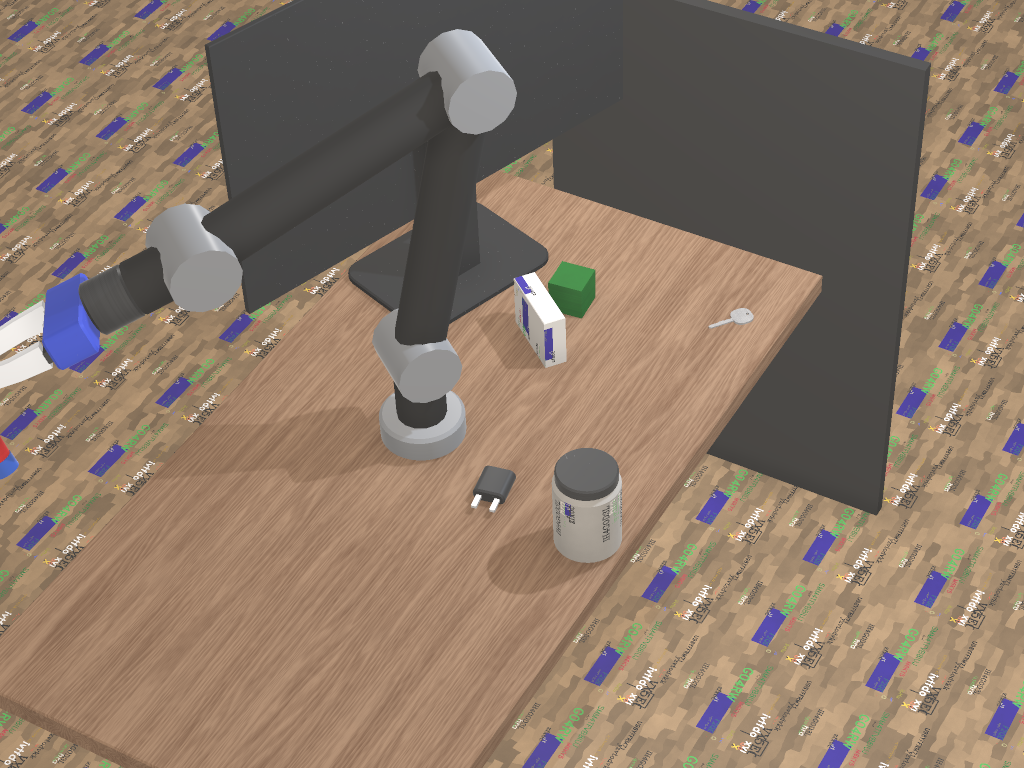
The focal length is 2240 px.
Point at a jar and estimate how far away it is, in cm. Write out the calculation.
Position in the image: (587, 505)
Endpoints: (587, 448), (587, 562)
Apparent span = 562 - 448 = 114 px
True span ≈ 12.9 cm
Distance from the camera = focal length × true span / apparent span = 2240 × 12.9 / 114 = 253.5 cm
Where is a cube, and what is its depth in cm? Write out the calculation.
Position in the image: (573, 288)
Endpoints: (565, 313), (578, 265)
Apparent span = √((578 - 565)² + (313 - 265)²) = 50 px
True span ≈ 6.2 cm
Distance from the camera = focal length × true span / apparent span = 2240 × 6.2 / 50 = 277.8 cm
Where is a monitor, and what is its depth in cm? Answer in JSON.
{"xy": [359, 65], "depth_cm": 256.9}
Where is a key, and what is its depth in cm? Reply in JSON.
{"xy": [736, 318], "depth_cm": 278.2}
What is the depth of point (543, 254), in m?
2.874
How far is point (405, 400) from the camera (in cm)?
258.8
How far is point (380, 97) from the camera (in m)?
2.621
